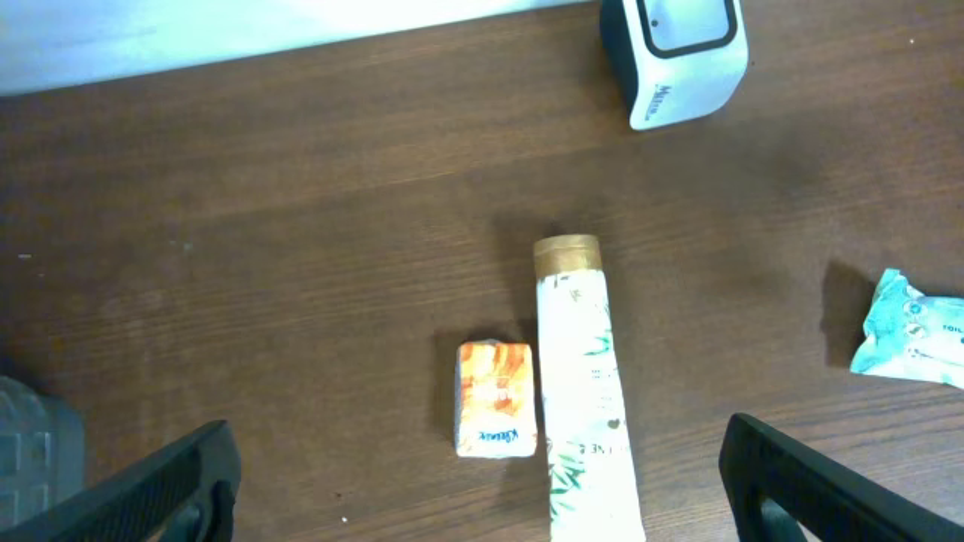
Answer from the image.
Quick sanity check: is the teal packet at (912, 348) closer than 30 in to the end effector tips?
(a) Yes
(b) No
(a)
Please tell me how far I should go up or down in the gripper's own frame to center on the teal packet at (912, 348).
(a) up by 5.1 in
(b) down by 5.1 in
(b)
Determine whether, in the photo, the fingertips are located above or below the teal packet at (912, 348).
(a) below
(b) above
(a)
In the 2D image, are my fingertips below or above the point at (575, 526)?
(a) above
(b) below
(a)
